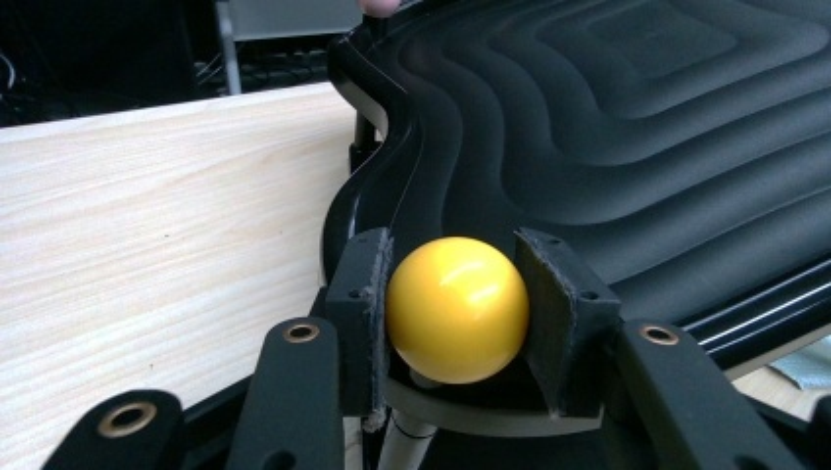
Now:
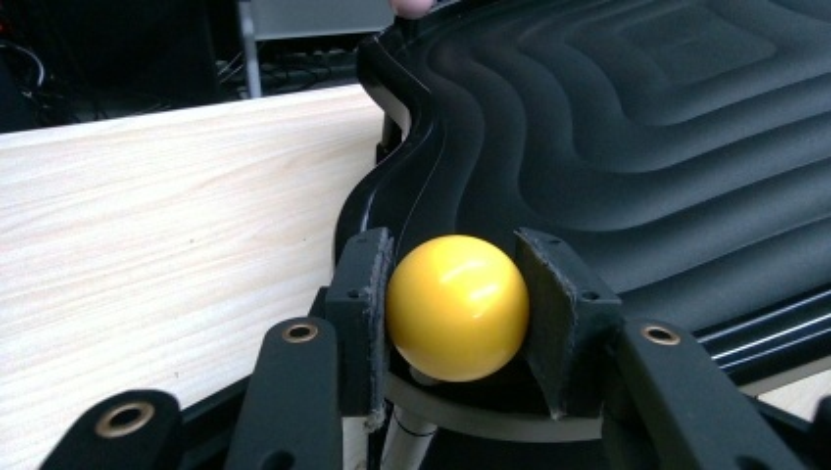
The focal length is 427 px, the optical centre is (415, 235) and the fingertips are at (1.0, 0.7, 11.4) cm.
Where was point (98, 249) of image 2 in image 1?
[71, 245]
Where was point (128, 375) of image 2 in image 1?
[103, 367]
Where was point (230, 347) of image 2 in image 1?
[205, 339]
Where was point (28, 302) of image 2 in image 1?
out of view
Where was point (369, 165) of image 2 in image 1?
[344, 160]
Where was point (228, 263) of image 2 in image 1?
[203, 257]
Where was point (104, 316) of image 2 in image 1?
[78, 310]
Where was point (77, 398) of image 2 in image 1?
[51, 391]
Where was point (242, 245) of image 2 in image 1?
[217, 239]
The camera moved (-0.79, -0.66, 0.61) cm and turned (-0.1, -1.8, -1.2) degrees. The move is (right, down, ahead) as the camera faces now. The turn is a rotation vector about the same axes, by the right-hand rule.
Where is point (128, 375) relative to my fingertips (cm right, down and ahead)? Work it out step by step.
In image 1: (103, 367)
Lens distortion: small
Corrected for the turn = (103, 367) rotated by (0.1, 1.8, 1.2) degrees = (121, 357)
Shift in y = 357 - 375 = -18 px
Pixels from centre = 357 - 235 = 122 px
Depth = (focal length × move down - pixels from centre × move ahead) / shift = (427 × (-0.66) - 122 × 0.61) / (-18) = (-281.82 - 74.42) / (-18) = -356.24 / (-18) = 19.8 cm
Right of the camera ≈ -13.5 cm
Down from the camera ≈ 6.6 cm
From the fingertips = (right, down, depth) - fingertips = (-13.5, 6.6, 19.8) - (1.0, 0.7, 11.4) = (-14.5, 5.9, 8.4) cm
Between the fingers? no
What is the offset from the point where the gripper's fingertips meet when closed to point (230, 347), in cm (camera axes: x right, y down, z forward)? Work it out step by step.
In image 1: (205, 339)
Lens distortion: small
Corrected for the turn = (205, 339) rotated by (0.1, 1.8, 1.2) degrees = (219, 332)
Shift in y = 332 - 347 = -15 px
Pixels from centre = 332 - 235 = 97 px
Depth = (focal length × move down - pixels from centre × move ahead) / shift = (427 × (-0.66) - 97 × 0.61) / (-15) = (-281.82 - 59.17) / (-15) = -340.99 / (-15) = 22.7 cm
Right of the camera = (x - centre x) × depth / focal length = (230 - 415) × 22.7 / 427 = -9.8 cm
Down from the camera = (y - centre y) × depth / focal length = (347 - 235) × 22.7 / 427 = 6.0 cm
From the fingertips = (right, down, depth) - fingertips = (-9.8, 6.0, 22.7) - (1.0, 0.7, 11.4) = (-10.8, 5.3, 11.3) cm
Between the fingers? no
